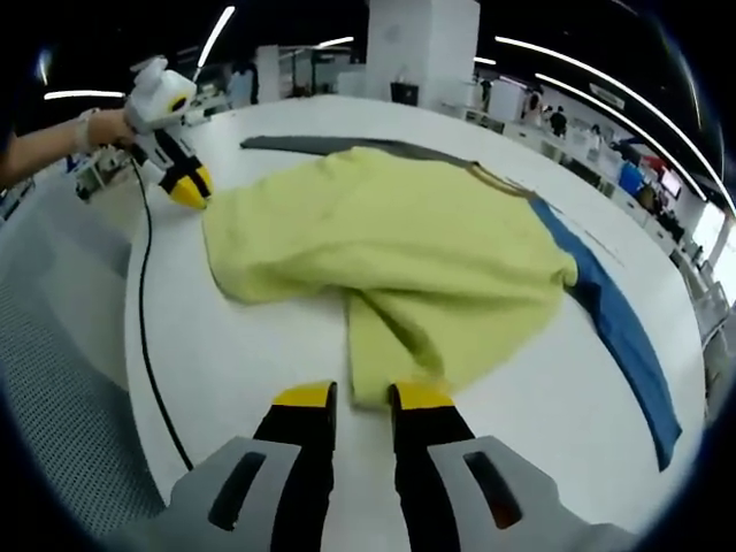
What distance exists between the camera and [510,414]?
10.6cm

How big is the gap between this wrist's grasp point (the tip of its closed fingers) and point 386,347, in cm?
1.7

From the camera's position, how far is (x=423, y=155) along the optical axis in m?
0.379

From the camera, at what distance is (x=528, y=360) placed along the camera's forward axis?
13.0cm

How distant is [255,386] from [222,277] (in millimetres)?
92

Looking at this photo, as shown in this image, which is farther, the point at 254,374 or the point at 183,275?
the point at 183,275

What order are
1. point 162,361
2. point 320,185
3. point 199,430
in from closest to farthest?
point 199,430
point 162,361
point 320,185

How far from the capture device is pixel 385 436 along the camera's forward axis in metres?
0.101

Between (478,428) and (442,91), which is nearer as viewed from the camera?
(478,428)

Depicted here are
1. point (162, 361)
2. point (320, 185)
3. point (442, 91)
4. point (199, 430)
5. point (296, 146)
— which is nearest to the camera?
point (199, 430)

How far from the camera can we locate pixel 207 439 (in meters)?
0.087

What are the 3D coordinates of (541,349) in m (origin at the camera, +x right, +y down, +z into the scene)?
(0.127, 0.052, 0.136)

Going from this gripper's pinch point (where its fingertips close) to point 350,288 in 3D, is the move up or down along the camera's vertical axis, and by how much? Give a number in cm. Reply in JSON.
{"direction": "up", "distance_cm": 4.7}

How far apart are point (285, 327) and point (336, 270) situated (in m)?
0.047

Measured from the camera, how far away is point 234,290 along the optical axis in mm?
158

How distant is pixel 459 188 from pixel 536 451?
306 mm

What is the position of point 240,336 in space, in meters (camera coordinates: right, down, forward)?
(-0.077, 0.037, 0.135)

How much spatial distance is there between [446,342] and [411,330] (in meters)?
0.025

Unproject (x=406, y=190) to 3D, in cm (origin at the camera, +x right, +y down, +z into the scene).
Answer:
(5.0, -10.2, 27.4)

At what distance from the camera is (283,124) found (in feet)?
1.905

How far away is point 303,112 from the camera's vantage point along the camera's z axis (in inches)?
30.43

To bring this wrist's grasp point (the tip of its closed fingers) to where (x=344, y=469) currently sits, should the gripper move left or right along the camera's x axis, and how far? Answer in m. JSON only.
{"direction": "left", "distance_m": 0.021}

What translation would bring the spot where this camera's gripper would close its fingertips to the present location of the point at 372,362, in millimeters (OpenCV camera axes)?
(-7, -7, 1)

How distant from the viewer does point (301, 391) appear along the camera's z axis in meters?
0.096

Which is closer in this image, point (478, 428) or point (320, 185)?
point (478, 428)

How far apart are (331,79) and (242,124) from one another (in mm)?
6390

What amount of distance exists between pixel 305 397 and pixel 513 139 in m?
2.478
